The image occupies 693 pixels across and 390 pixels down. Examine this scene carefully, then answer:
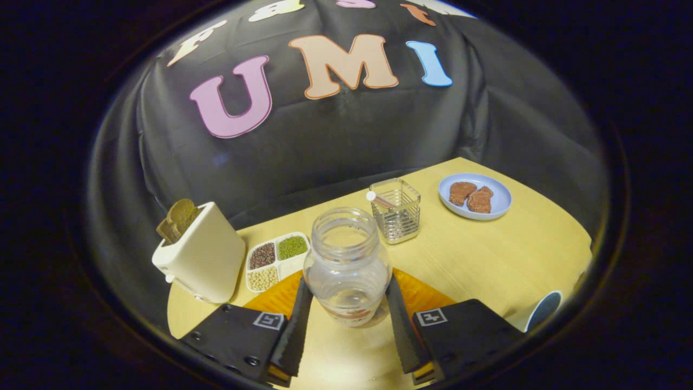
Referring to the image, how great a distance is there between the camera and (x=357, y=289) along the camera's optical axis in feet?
0.33

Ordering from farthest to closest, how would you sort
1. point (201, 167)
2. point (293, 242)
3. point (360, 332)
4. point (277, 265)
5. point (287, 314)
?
point (201, 167), point (293, 242), point (277, 265), point (360, 332), point (287, 314)

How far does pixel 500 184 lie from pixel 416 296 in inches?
18.69

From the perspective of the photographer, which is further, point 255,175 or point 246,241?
point 255,175

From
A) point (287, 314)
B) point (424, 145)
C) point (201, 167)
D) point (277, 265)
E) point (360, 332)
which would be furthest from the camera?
point (424, 145)

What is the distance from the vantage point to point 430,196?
429 millimetres

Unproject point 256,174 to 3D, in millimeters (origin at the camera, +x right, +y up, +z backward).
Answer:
(-297, 100, -501)

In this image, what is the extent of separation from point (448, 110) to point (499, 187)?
459mm

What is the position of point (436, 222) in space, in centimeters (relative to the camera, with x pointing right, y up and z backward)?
(18.2, -5.2, -34.6)

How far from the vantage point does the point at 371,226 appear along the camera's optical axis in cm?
10.4

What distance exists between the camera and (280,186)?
0.55 meters

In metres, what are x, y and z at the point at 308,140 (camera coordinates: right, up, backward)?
(-0.130, 0.216, -0.503)

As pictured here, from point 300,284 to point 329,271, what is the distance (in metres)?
0.03

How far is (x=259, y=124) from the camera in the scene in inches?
16.93

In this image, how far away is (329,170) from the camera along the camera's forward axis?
22.57 inches

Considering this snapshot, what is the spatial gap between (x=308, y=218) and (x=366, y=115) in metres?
0.41

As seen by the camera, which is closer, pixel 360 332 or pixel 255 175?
pixel 360 332

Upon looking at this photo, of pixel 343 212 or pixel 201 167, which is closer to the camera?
pixel 343 212

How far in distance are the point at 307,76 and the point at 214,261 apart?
59.5 cm

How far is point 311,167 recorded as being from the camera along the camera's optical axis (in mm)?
548

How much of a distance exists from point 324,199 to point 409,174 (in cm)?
30.6

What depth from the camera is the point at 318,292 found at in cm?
10.3

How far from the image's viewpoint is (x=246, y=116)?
0.40m
